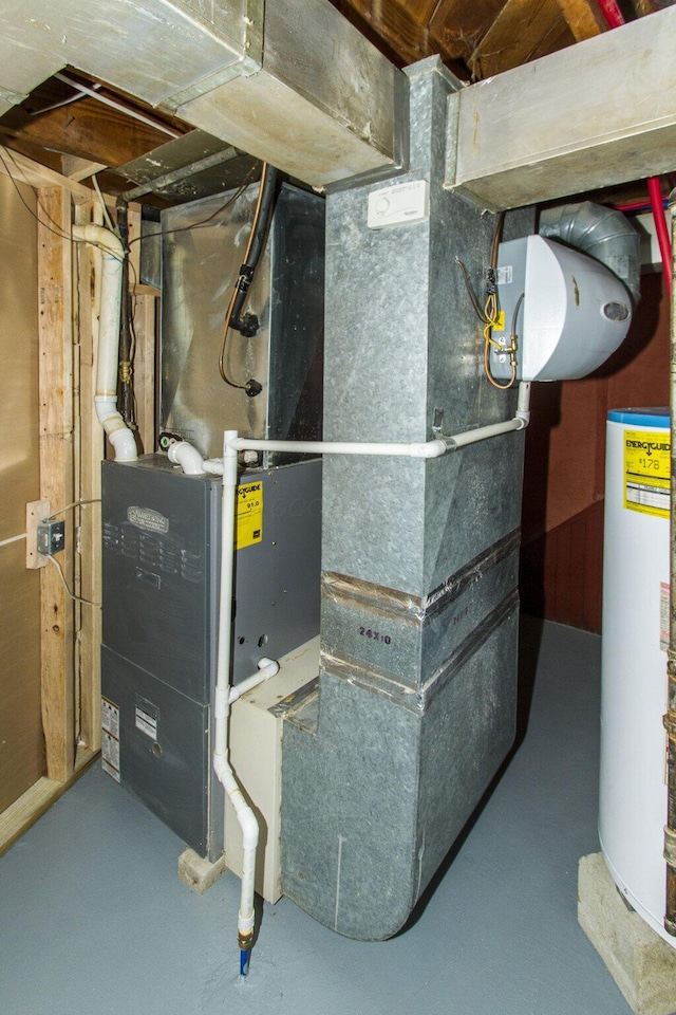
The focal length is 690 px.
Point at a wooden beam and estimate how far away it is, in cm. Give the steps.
Location: (55, 475)
Edges: (55, 187), (59, 779)
Size in the image = √((59 − 55)² + (779 − 187)²) = 592 px
True size ≈ 160.7 cm
Distance = focal length × true size ÷ size in the image = 690 × 160.7 ÷ 592 = 187.3 cm
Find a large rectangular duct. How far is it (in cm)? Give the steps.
Location: (402, 560)
Edges: (377, 935), (434, 59)
Size in the image = √((434 − 377)² + (935 − 59)²) = 878 px
True size ≈ 179.0 cm
Distance = focal length × true size ÷ size in the image = 690 × 179.0 ÷ 878 = 140.7 cm
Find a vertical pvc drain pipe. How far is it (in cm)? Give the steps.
Location: (222, 705)
Edges: (226, 430), (243, 972)
Size in the image = √((243 − 226)² + (972 − 430)²) = 542 px
True size ≈ 118.1 cm
Distance = focal length × true size ÷ size in the image = 690 × 118.1 ÷ 542 = 150.3 cm
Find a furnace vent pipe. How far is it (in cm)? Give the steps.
Location: (109, 339)
Edges: (100, 225), (117, 460)
Size in the image = √((117 − 100)² + (460 − 225)²) = 236 px
True size ≈ 62.5 cm
Distance = focal length × true size ÷ size in the image = 690 × 62.5 ÷ 236 = 182.7 cm
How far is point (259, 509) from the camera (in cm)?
165.9
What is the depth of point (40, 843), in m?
1.76
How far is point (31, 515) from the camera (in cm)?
183.2
